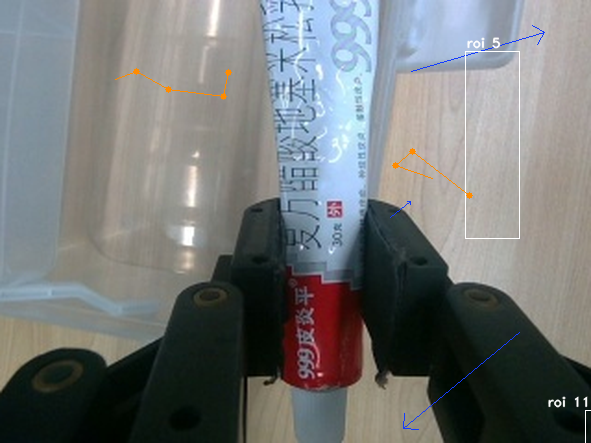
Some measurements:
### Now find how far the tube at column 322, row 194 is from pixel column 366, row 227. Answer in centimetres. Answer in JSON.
{"answer_cm": 1.4}

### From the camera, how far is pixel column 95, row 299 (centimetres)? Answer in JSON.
{"answer_cm": 16.8}

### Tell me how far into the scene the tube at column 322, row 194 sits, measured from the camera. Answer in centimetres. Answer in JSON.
{"answer_cm": 9.2}

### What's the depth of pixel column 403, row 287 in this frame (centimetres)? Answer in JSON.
{"answer_cm": 7.7}

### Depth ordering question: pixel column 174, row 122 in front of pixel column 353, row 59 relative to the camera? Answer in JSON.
{"answer": false}

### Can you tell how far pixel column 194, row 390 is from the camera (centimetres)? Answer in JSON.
{"answer_cm": 5.3}

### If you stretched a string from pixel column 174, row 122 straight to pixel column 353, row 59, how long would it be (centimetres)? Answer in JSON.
{"answer_cm": 20.2}

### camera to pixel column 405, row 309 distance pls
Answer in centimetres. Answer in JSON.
{"answer_cm": 7.8}

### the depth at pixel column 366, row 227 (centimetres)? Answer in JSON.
{"answer_cm": 9.7}

